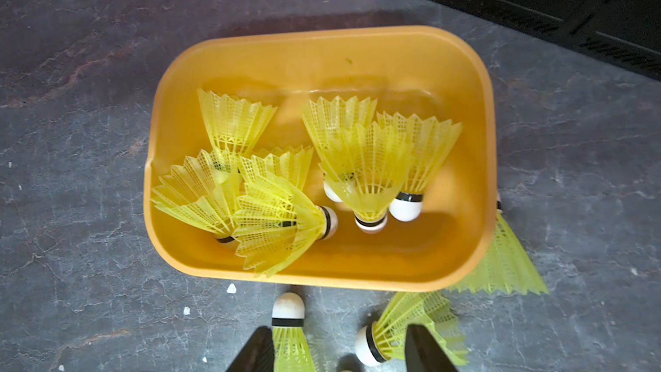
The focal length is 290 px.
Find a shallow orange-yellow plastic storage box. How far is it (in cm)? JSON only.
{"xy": [414, 67], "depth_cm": 23.1}
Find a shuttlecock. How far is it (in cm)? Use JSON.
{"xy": [414, 307], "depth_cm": 19.7}
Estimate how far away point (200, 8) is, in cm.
30.5
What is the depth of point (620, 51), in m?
0.222
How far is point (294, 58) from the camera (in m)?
0.233
